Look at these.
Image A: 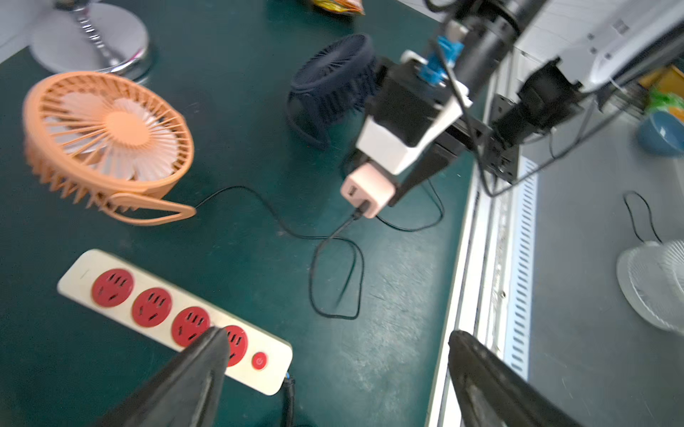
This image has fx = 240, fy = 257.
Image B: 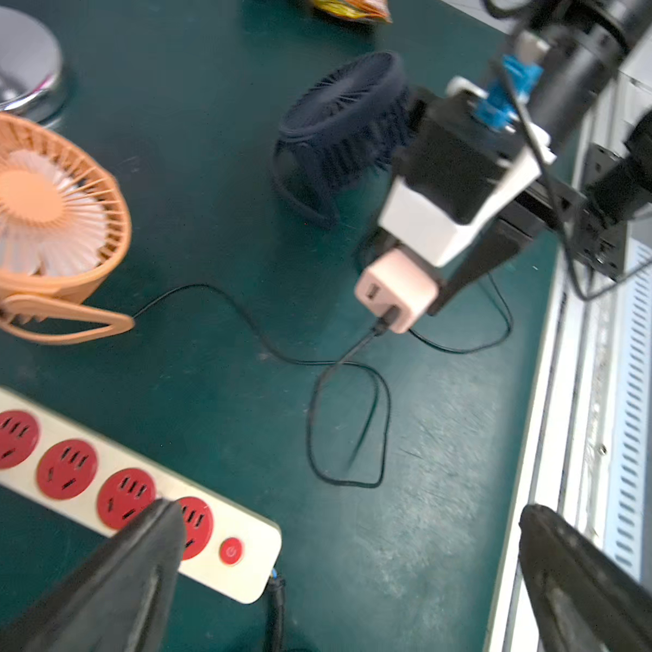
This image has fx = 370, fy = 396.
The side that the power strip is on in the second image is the left.
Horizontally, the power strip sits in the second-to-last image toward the left.
